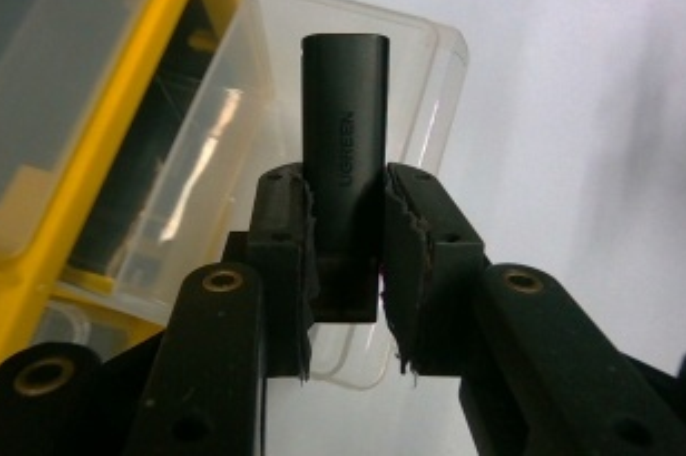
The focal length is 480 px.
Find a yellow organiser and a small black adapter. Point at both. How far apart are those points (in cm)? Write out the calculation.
Yellow organiser: pixel (121, 112), depth ≈ 14.5 cm
Small black adapter: pixel (344, 161), depth ≈ 8.9 cm
Difference in the image plane ≈ 6.4 cm
Depth difference = 14.5 − 8.9 = 5.6 cm
Distance = √(difference in the image plane² + depth difference²) = √(6.4² + 5.6²) = 8.5 cm
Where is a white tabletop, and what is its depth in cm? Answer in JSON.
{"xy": [629, 90], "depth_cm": 25.9}
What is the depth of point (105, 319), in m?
0.183
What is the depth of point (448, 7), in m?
0.285
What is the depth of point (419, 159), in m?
0.146
